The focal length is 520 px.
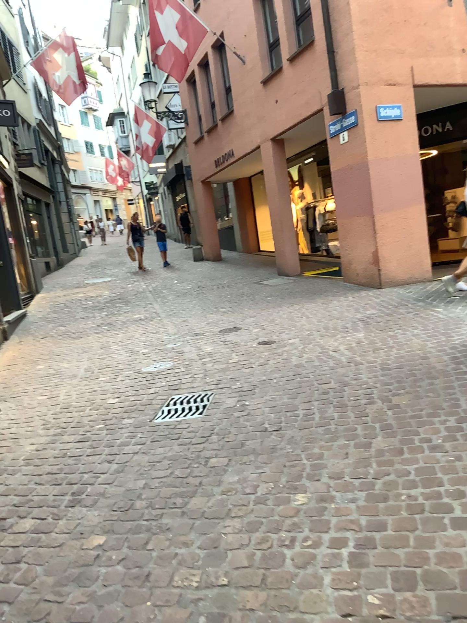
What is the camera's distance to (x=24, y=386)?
4.82m

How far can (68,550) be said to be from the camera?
2281mm

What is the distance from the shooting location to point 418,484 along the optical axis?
2.31 metres

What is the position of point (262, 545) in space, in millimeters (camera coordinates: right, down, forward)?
(121, 963, 2076)

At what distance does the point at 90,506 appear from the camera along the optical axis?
261cm

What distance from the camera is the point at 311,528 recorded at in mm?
2129

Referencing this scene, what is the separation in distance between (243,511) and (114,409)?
1911 mm

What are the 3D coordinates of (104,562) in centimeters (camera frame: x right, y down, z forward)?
(-53, 107, 216)

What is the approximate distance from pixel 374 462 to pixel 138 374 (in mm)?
2738

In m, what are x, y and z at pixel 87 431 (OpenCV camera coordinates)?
(-1.01, 0.88, 3.61)

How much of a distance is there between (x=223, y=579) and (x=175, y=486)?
78 cm

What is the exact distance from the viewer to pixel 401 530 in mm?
2018

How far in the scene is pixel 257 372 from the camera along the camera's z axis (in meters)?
4.39

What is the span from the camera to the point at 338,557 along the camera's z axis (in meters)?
1.93

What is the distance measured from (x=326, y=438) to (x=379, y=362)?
140cm

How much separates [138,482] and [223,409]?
1007mm

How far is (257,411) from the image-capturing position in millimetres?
3512
